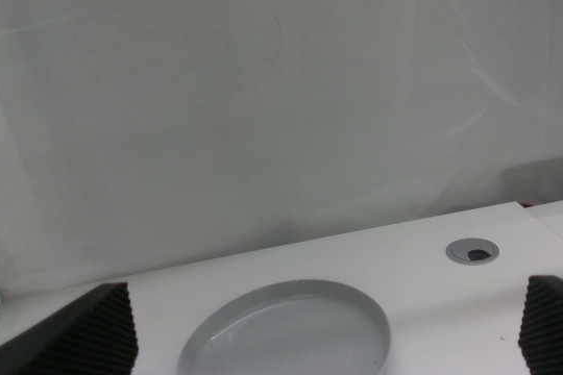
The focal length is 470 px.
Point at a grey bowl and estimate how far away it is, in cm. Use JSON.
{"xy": [287, 328], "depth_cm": 45.7}
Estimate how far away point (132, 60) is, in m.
0.532
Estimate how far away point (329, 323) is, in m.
0.454
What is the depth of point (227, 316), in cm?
47.7
